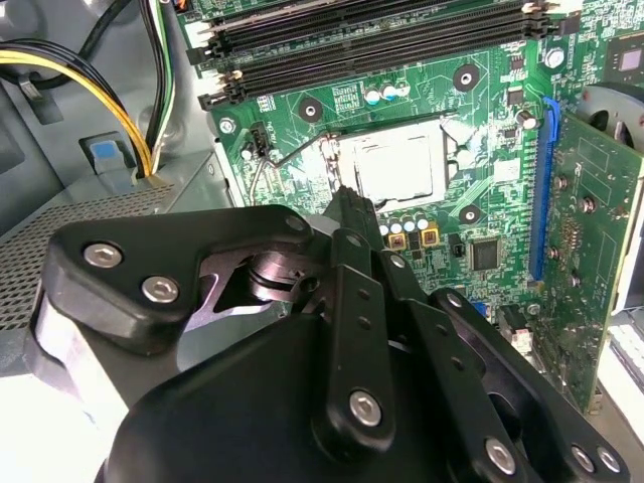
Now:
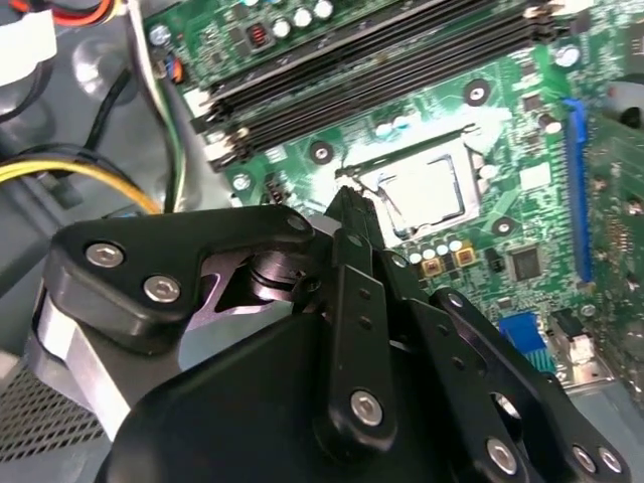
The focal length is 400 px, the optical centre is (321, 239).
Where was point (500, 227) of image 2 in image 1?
[467, 215]
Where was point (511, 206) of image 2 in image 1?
[480, 196]
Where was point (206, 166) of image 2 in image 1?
[195, 101]
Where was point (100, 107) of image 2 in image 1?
[96, 22]
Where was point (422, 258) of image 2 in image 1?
[389, 231]
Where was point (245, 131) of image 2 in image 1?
[239, 73]
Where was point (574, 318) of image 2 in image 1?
[520, 314]
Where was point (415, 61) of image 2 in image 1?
[413, 34]
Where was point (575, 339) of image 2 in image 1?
[517, 332]
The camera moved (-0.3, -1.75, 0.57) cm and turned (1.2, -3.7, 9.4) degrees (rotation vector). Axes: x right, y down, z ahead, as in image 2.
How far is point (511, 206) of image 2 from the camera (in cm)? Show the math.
Match in image 1: (480, 196)
Lens distortion: small
Without the rotation = (480, 196) rotated by (-1.2, 3.7, -9.4) degrees = (501, 175)
Disparity in y = 175 - 206 = -31 px
Pixels from centre = 175 - 239 = -64 px
Depth = (focal length · move down - pixels from centre · move ahead) / disparity = (400 · (-1.75) - (-64) · 0.57) / (-31) = (-700 - (-36.48)) / (-31) = -663.52 / (-31) = 21.4 cm
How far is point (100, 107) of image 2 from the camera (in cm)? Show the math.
Match in image 1: (96, 22)
Lens distortion: small
Without the rotation = (96, 22) rotated by (-1.2, 3.7, -9.4) degrees = (101, 76)
Disparity in y = 76 - 107 = -31 px
Pixels from centre = 76 - 239 = -163 px
Depth = (focal length · move down - pixels from centre · move ahead) / disparity = (400 · (-1.75) - (-163) · 0.57) / (-31) = (-700 - (-92.91)) / (-31) = -607.09 / (-31) = 19.6 cm
